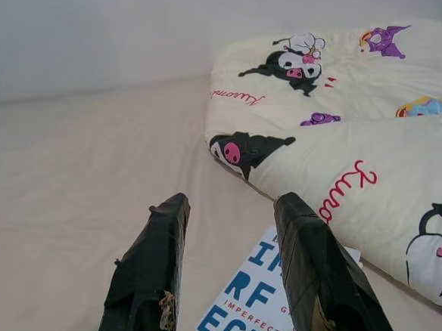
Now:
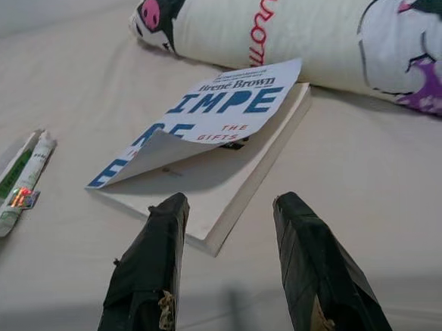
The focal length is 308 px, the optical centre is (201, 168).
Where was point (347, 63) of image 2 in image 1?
[394, 267]
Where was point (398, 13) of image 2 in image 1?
[436, 255]
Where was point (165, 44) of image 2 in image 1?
[239, 173]
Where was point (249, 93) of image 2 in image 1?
hidden
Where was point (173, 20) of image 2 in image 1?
[252, 167]
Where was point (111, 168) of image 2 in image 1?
[213, 315]
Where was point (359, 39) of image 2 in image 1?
[406, 259]
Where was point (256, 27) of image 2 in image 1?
[325, 208]
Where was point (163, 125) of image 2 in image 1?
[248, 278]
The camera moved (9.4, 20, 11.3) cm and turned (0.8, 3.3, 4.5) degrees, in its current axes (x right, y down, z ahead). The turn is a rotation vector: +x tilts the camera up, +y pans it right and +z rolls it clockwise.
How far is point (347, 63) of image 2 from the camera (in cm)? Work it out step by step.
Same point in image 1: (394, 267)
Lens distortion: small
With the camera's turn undone = (394, 267) rotated by (-0.8, -3.3, -4.5) degrees = (378, 254)
Disparity in y = 254 - 63 = 191 px
Pixels from centre = 254 - 168 = 86 px
Depth = (focal length * move down - pixels from centre * move ahead) / disparity = (308 * 20 - 86 * 11.3) / 191 = (6160 - 971.8) / 191 = 5188.2 / 191 = 27.2 cm
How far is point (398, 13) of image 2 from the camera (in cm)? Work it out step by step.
Same point in image 1: (436, 255)
Lens distortion: small
With the camera's turn undone = (436, 255) rotated by (-0.8, -3.3, -4.5) degrees = (416, 239)
Disparity in y = 239 - 13 = 226 px
Pixels from centre = 239 - 168 = 71 px
Depth = (focal length * move down - pixels from centre * move ahead) / disparity = (308 * 20 - 71 * 11.3) / 226 = (6160 - 802.3) / 226 = 5357.7 / 226 = 23.7 cm
